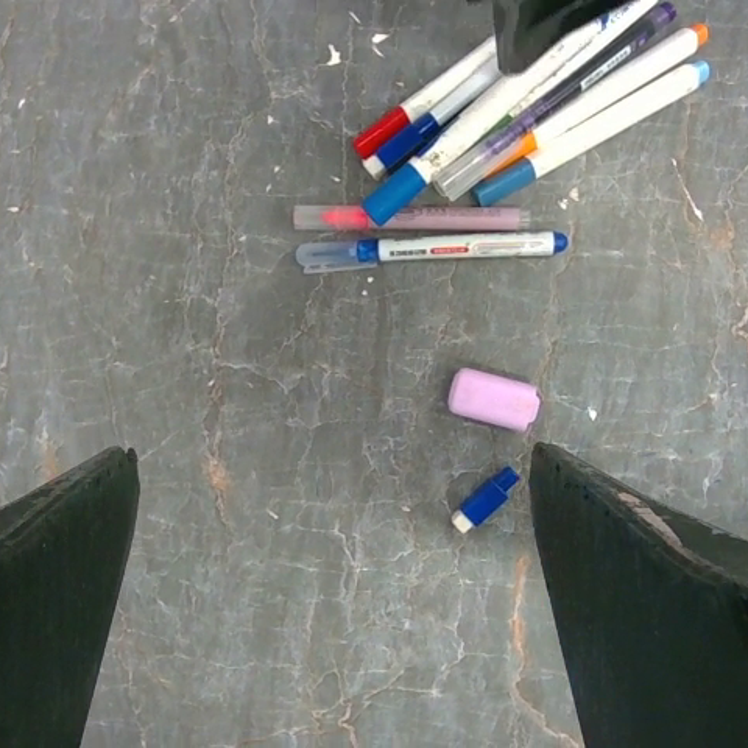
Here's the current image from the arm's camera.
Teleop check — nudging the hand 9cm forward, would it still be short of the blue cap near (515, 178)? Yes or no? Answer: yes
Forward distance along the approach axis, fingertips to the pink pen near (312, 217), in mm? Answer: About 205mm.
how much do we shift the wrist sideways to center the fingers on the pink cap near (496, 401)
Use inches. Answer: Something like 3.1in to the right.
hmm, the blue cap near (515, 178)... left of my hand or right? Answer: Easy: right.
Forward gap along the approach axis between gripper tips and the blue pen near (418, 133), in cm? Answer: 22.5cm or so.
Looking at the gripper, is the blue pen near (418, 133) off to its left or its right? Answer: Right for the blue pen near (418, 133).
